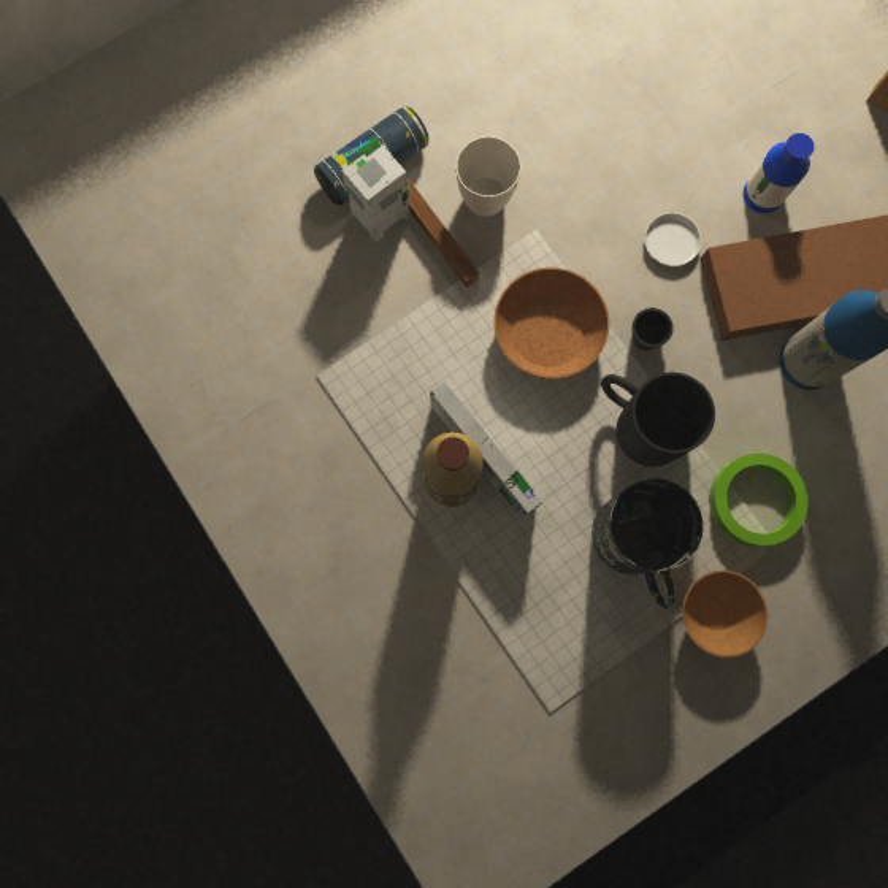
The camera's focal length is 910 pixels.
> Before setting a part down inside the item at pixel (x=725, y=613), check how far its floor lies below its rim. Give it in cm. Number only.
3.3
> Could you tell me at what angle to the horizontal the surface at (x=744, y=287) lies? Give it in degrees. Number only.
0
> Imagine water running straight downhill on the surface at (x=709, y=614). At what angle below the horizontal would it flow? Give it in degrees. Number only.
1
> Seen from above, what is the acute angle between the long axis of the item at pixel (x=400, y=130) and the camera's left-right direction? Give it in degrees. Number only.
37
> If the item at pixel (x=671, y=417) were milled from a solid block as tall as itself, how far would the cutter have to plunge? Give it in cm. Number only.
9.9
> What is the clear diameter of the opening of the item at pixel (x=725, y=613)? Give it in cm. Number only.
8.6
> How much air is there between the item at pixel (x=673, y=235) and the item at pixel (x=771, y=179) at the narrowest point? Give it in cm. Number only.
7.1
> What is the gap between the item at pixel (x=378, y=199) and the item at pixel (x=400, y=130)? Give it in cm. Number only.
0.7
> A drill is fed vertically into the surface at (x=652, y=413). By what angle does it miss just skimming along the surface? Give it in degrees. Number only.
90
